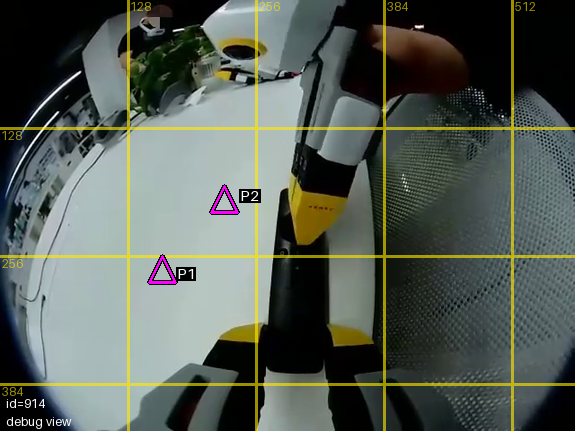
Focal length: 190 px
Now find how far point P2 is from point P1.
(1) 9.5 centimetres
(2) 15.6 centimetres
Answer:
1
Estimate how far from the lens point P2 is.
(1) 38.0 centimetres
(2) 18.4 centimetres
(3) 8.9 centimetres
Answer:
2
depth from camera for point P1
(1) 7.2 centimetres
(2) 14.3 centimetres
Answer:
2
